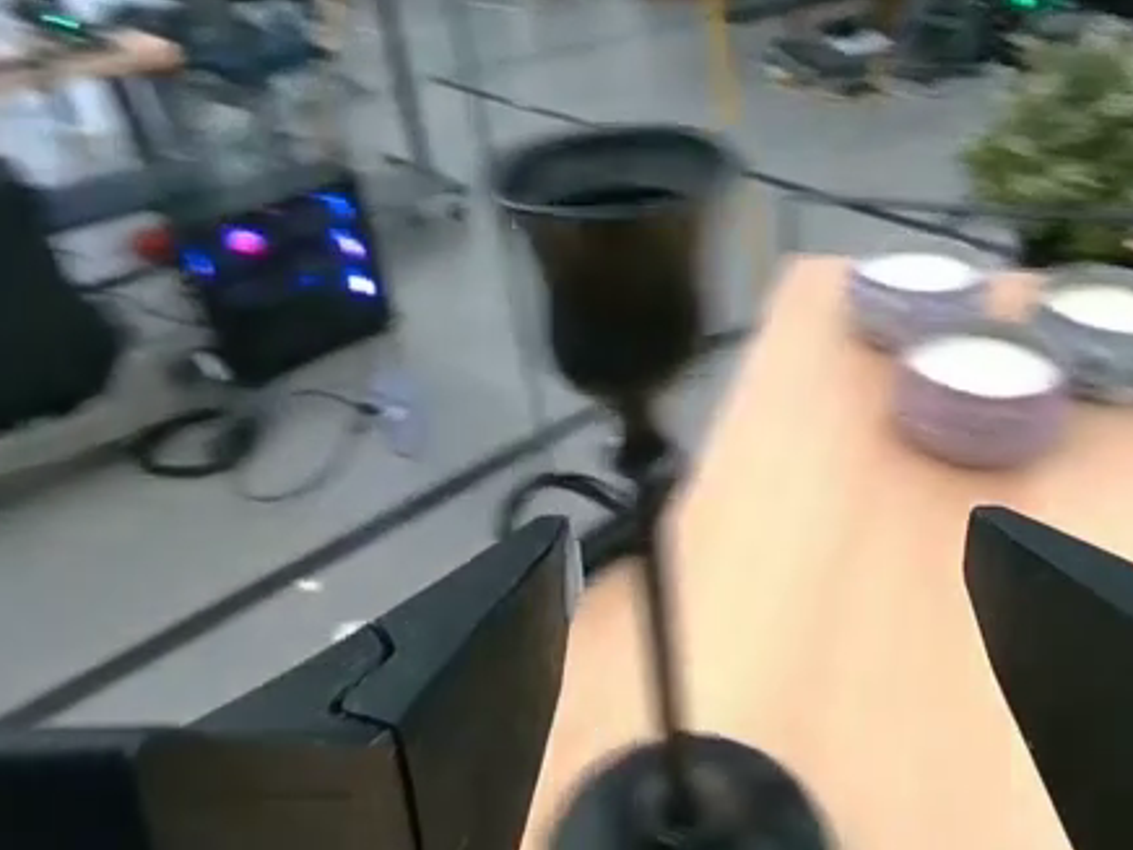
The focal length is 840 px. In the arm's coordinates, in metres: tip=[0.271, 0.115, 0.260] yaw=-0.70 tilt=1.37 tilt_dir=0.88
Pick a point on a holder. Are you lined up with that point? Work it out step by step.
Holder: at (619, 258)
Spot straight below the gripper: below the picture
Offset right in the picture ≈ -0.018 m
Offset up in the picture ≈ 0.009 m
Picture right, in the arm's axes = (cos(yaw), sin(yaw)) = (cos(-0.70), sin(-0.70)) = (0.765, -0.644)
Picture up, in the arm's axes = (-sin(yaw), cos(yaw)) = (0.644, 0.765)
Move = offset right × picture right + offset up × picture up = -0.018 × (0.765, -0.644) + 0.009 × (0.644, 0.765) = (-0.008, 0.018) m
New position = tip + move = (0.271, 0.115) + (-0.008, 0.018) = (0.263, 0.133) m
Distance to move = √((-0.008)² + 0.018²) = 0.01970 m
Lined up (within 0.02 m)? 0.01970 < 0.02, so yes
